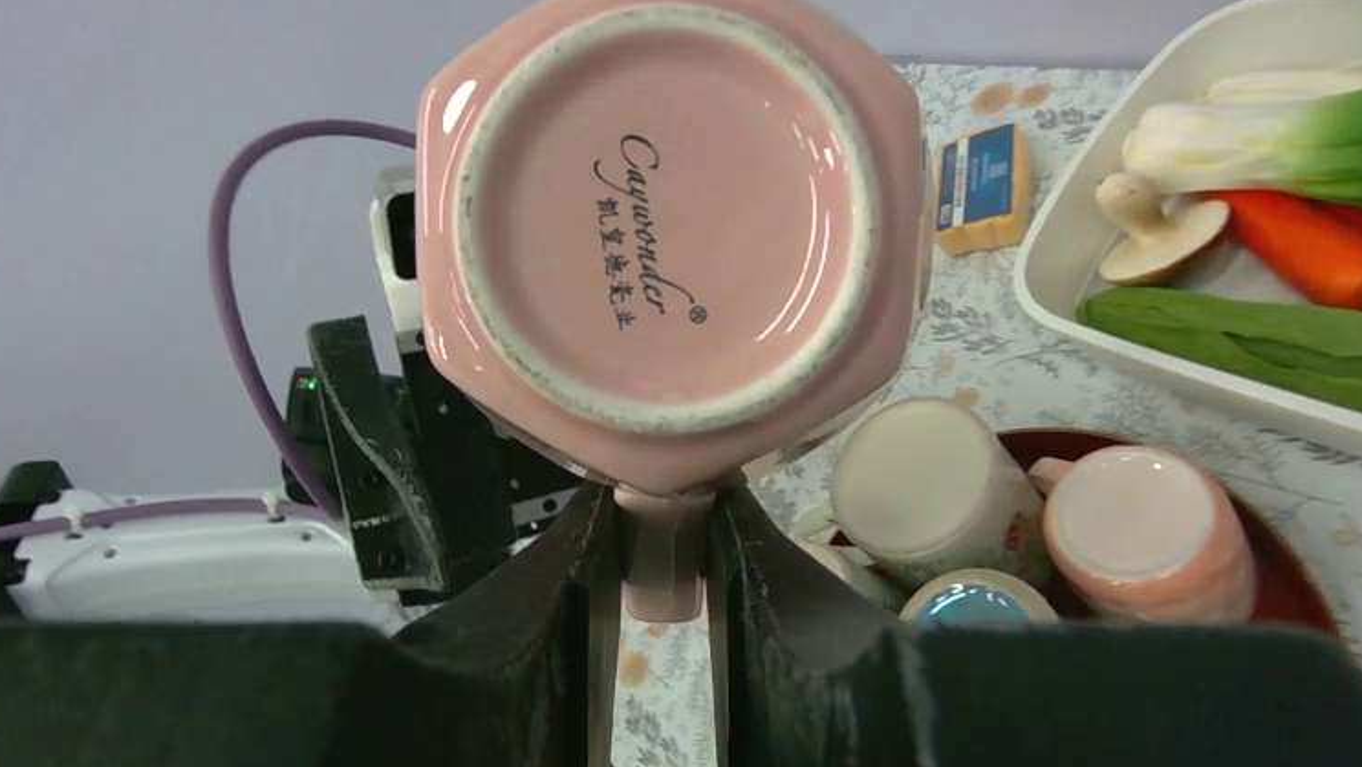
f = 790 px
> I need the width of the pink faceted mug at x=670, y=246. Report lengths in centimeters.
6.4 centimeters
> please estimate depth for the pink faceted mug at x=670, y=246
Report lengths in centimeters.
9.3 centimeters
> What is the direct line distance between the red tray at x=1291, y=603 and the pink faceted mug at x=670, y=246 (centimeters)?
46.0 centimeters
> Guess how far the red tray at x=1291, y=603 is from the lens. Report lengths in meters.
0.400 meters
